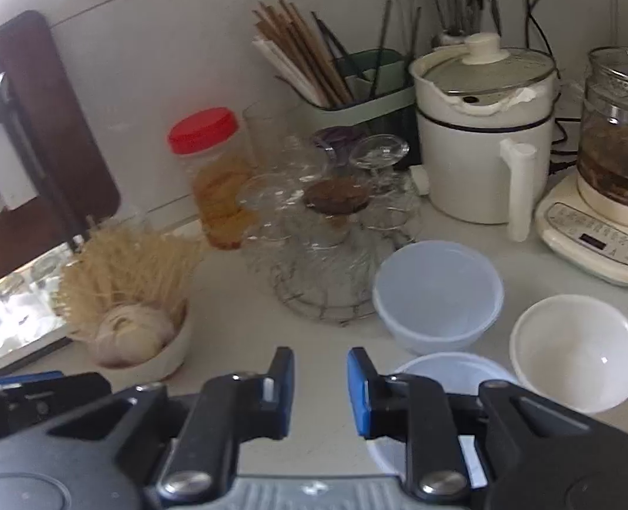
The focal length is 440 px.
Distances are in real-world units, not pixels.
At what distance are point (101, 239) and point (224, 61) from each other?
0.959 ft

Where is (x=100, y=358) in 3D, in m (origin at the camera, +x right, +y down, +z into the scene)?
(-0.198, 0.096, 0.362)

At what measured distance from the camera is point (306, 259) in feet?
1.318

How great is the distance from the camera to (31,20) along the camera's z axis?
39.4cm

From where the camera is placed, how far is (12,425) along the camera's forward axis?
0.104 metres

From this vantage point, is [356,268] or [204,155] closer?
[356,268]

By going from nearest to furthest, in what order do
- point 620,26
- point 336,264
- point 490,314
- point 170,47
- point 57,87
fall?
1. point 490,314
2. point 336,264
3. point 57,87
4. point 170,47
5. point 620,26

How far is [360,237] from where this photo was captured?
0.398 meters

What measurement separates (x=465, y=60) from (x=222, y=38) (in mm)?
315

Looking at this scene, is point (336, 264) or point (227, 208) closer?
point (336, 264)

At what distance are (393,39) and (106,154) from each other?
456 mm

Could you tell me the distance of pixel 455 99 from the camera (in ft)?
1.378

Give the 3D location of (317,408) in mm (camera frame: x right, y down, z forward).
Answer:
(3, 137, 371)

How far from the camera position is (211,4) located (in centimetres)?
49.3

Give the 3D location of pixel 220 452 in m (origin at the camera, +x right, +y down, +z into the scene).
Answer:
(-0.015, 0.032, 0.065)

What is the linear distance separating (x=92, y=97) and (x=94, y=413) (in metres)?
0.544

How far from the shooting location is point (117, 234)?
16.97 inches

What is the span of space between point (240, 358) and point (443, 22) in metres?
0.549

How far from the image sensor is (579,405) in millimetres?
306

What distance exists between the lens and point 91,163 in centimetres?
48.9

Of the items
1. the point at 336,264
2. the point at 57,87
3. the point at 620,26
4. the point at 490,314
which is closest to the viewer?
the point at 490,314

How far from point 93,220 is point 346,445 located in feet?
1.345

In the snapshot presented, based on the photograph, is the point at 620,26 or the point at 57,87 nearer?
the point at 57,87
